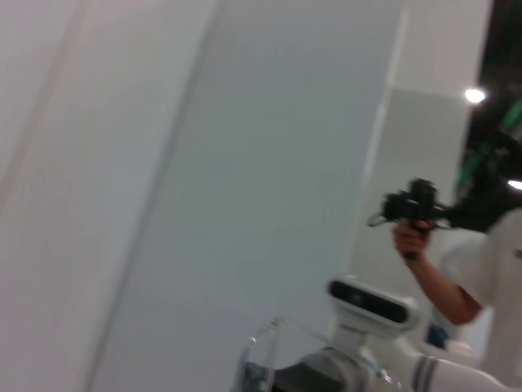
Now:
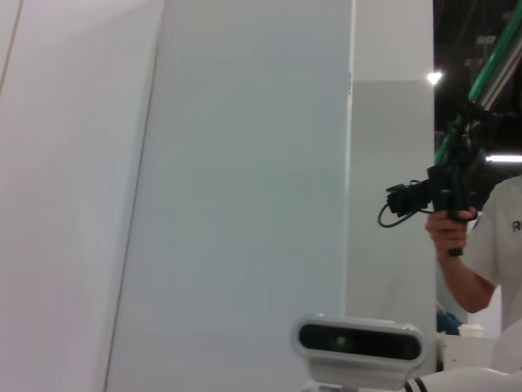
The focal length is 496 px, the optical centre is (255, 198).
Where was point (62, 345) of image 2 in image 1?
[73, 288]
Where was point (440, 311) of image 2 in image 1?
[432, 325]
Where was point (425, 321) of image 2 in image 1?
[415, 332]
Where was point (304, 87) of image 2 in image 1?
[338, 89]
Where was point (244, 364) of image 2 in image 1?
[234, 337]
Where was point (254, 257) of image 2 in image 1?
[262, 241]
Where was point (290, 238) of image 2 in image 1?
[298, 229]
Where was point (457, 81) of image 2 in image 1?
[500, 101]
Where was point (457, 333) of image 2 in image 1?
[442, 346]
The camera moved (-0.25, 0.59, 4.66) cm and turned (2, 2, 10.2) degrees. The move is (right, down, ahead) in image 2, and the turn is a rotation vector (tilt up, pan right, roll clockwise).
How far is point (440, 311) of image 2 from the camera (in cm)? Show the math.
Same point in image 1: (432, 325)
Lens distortion: small
With the camera's turn undone = (432, 325) rotated by (-2, -2, -10.2) degrees = (435, 310)
Shift in x = 435 - 440 = -5 px, too small to triangulate
Depth ~ 193.6 cm
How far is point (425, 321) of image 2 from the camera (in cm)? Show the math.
Same point in image 1: (415, 332)
Lens distortion: small
With the camera's turn undone = (415, 332) rotated by (-2, -2, -10.2) degrees = (420, 320)
Shift in x = 420 - 425 = -5 px, too small to triangulate
Depth ~ 173.9 cm
